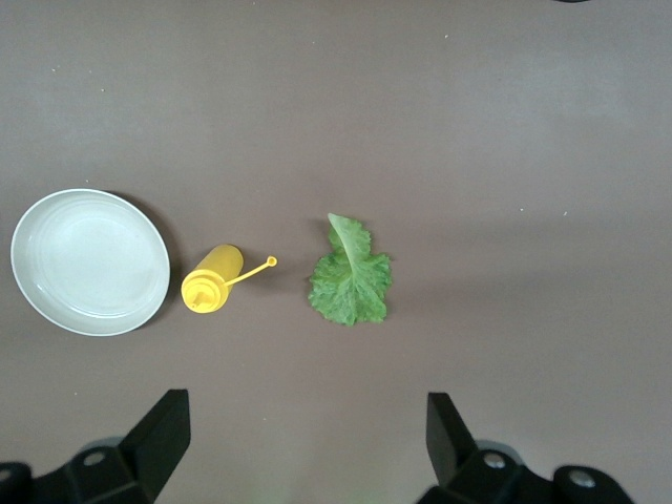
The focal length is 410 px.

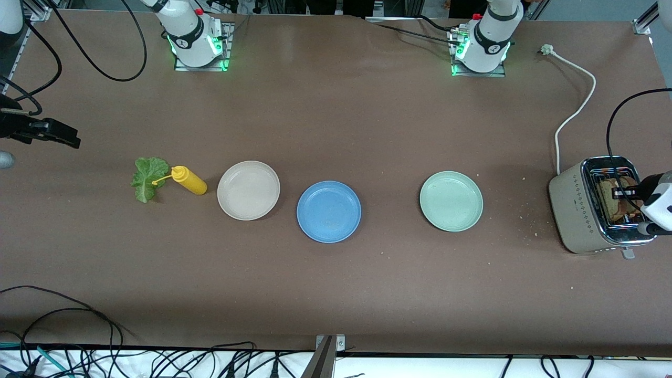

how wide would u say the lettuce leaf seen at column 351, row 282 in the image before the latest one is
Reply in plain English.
Measured across, the lettuce leaf seen at column 351, row 282 in the image before the latest one comes to 0.107 m.

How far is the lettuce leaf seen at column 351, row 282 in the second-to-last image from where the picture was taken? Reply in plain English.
The camera sees the lettuce leaf seen at column 351, row 282 in the second-to-last image at a depth of 0.552 m.

